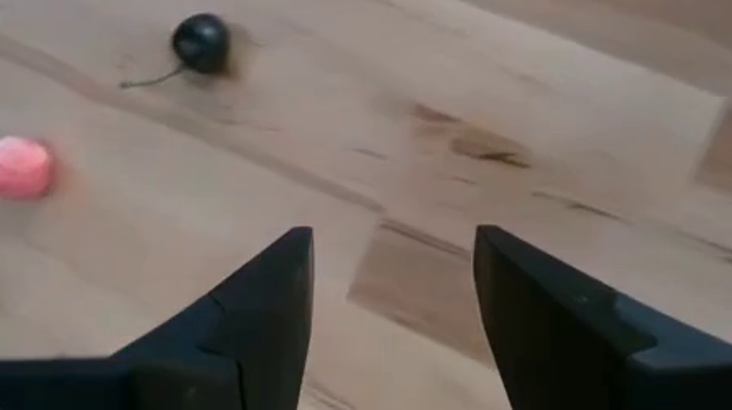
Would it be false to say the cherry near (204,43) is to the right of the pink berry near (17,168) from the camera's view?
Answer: no
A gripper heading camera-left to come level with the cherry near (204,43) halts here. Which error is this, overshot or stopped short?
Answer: stopped short
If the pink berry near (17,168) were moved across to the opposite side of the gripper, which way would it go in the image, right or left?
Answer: right
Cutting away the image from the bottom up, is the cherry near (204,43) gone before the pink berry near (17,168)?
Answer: no
